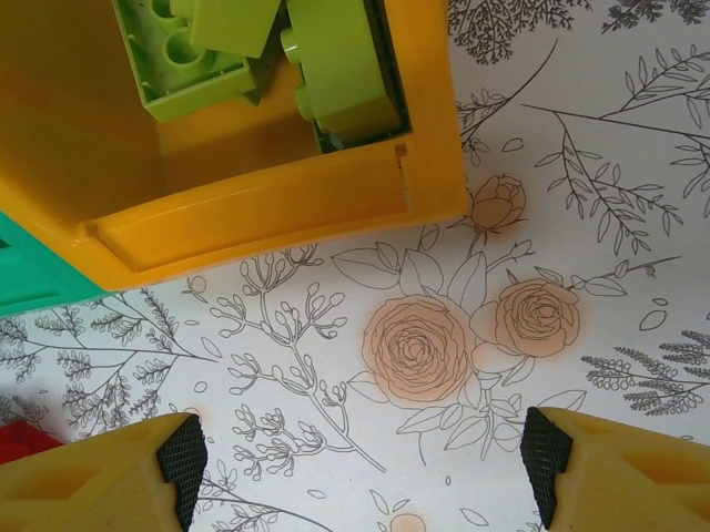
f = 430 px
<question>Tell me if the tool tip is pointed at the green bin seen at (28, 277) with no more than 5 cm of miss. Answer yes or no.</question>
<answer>No</answer>
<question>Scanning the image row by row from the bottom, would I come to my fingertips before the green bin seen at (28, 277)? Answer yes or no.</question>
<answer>Yes.</answer>
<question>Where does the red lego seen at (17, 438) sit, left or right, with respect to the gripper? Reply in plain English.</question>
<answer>Going by the photo, left.</answer>
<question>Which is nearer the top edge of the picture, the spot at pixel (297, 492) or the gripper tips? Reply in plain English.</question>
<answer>The gripper tips are nearer the top of the picture than the spot at pixel (297, 492).</answer>
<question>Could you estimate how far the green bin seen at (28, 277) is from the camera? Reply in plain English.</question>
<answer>14.5 cm.</answer>
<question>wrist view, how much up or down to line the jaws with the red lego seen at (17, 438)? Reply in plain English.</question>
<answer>Estimate: 7.7 cm down.</answer>
